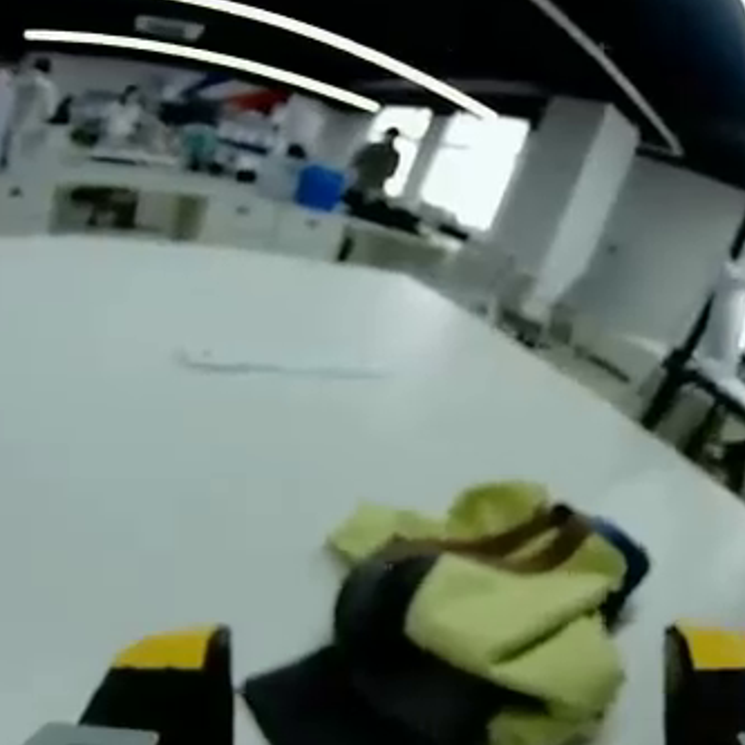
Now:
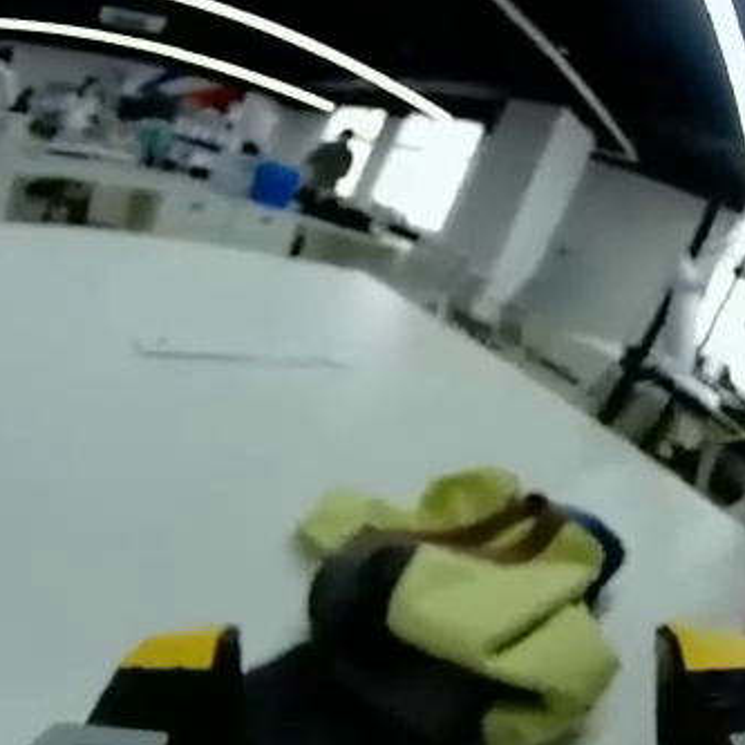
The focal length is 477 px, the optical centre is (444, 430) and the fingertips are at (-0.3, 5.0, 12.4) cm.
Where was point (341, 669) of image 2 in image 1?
[358, 674]
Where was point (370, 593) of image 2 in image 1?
[388, 602]
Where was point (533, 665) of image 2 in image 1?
[540, 674]
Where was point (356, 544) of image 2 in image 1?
[384, 554]
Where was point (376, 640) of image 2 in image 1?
[393, 647]
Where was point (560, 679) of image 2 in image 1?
[565, 688]
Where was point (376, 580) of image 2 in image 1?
[396, 589]
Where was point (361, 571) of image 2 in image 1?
[382, 581]
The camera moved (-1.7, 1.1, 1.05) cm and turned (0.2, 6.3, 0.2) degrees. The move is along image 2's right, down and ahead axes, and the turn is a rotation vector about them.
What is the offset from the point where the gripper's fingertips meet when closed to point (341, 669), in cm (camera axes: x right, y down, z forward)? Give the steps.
Match in image 1: (358, 674)
Lens distortion: noticeable, but triangulation still works here
Corrected for the turn = (358, 674) rotated by (-0.2, -6.3, -0.2) degrees = (303, 683)
Disparity in x = 303 − 341 = -38 px
Pixels from centre = 303 − 444 = -141 px
Depth = (focal length × move right − pixels from centre × move ahead) ÷ disparity = (477 × (-1.7) − (-141) × 1.05) ÷ (-38) = (-810.9 − (-148.05)) ÷ (-38) = -662.85 ÷ (-38) = 17.4 cm
Right of the camera ≈ -4.2 cm
Down from the camera ≈ 9.8 cm
Offset = (right, down, depth) − fingertips = (-4.2, 9.8, 17.4) − (-0.3, 5.0, 12.4) = (-3.9, 4.8, 5.0) cm
Between the fingers? no
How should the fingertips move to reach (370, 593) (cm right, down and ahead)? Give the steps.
Match in image 1: (388, 602)
Lens distortion: small
Corrected for the turn = (388, 602) rotated by (-0.2, -6.3, -0.2) degrees = (334, 608)
Disparity in x = 334 − 370 = -36 px
Pixels from centre = 334 − 444 = -110 px
Depth = (focal length × move right − pixels from centre × move ahead) ÷ disparity = (477 × (-1.7) − (-110) × 1.05) ÷ (-36) = (-810.9 − (-115.5)) ÷ (-36) = -695.4 ÷ (-36) = 19.3 cm
Right of the camera ≈ -3.1 cm
Down from the camera ≈ 7.0 cm
Offset = (right, down, depth) − fingertips = (-3.1, 7.0, 19.3) − (-0.3, 5.0, 12.4) = (-2.8, 2.0, 6.9) cm
Between the fingers? no
